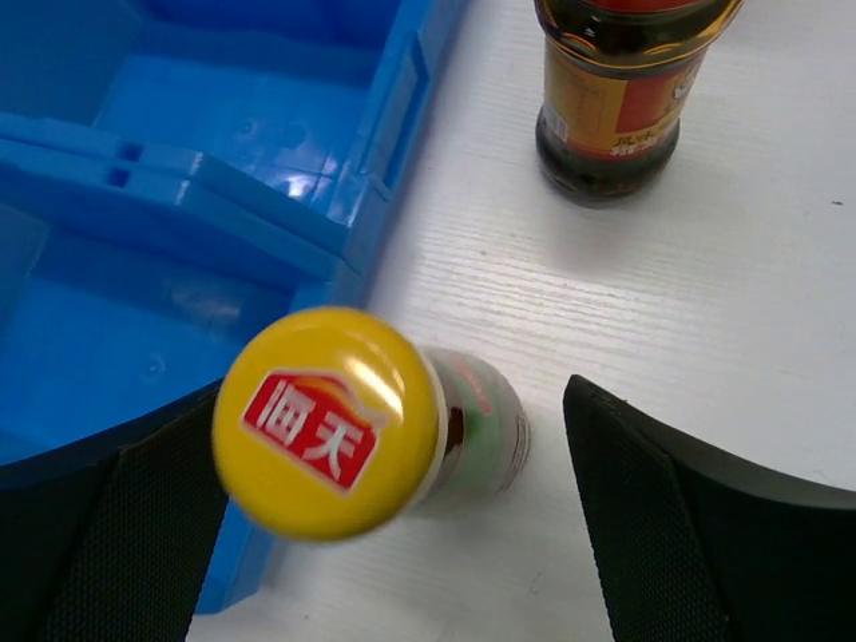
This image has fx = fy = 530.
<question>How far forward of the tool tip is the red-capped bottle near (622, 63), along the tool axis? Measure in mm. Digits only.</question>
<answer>90</answer>
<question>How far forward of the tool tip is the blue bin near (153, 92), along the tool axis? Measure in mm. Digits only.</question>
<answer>248</answer>
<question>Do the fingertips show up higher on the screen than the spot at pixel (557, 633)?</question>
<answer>yes</answer>
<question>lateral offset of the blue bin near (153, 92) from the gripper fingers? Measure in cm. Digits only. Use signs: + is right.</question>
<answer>-17.4</answer>
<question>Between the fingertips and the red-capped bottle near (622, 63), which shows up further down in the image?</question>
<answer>the fingertips</answer>
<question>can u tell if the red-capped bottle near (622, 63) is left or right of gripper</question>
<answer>right</answer>
